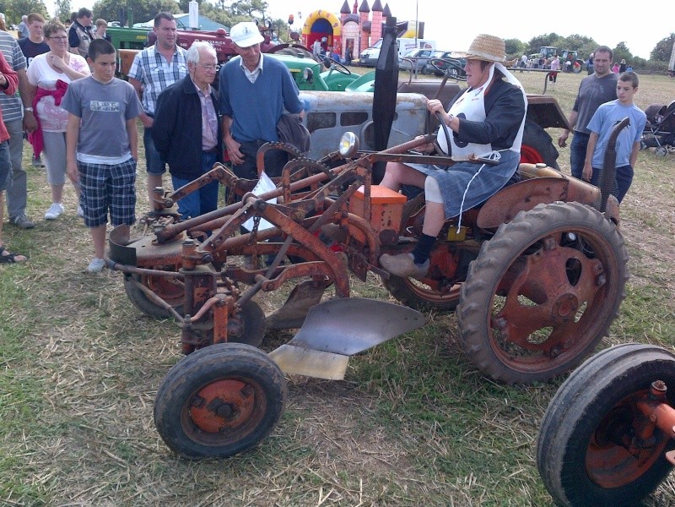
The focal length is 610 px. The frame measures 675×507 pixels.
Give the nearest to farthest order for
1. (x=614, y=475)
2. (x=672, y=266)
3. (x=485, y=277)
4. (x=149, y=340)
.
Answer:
1. (x=614, y=475)
2. (x=485, y=277)
3. (x=149, y=340)
4. (x=672, y=266)

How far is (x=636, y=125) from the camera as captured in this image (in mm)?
5816

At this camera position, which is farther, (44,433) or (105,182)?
(105,182)

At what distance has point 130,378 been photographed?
3.45 m

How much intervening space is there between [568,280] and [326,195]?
1487mm

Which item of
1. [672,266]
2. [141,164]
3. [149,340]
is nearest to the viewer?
[149,340]

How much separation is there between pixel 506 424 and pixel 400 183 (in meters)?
1.55

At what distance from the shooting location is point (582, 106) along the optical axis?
6.81 meters

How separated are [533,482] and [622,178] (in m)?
4.02

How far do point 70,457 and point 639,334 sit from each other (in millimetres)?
3614

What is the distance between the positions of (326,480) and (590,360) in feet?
4.08

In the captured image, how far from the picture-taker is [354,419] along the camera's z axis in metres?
3.18

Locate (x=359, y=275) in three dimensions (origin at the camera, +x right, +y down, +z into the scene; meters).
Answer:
(0.13, 0.12, 3.56)

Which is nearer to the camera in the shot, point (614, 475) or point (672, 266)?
point (614, 475)

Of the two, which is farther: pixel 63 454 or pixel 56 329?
pixel 56 329

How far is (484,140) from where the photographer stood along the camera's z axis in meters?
3.36

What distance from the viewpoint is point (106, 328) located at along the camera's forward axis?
3994 mm

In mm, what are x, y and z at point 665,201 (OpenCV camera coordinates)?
(4283, -678, 8031)

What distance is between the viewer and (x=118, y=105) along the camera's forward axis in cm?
454

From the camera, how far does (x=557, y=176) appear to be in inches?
151

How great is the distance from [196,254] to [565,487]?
1.87 metres

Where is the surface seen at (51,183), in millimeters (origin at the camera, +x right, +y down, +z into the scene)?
(-2679, -653, 5766)

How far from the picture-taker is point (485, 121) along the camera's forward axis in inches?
133
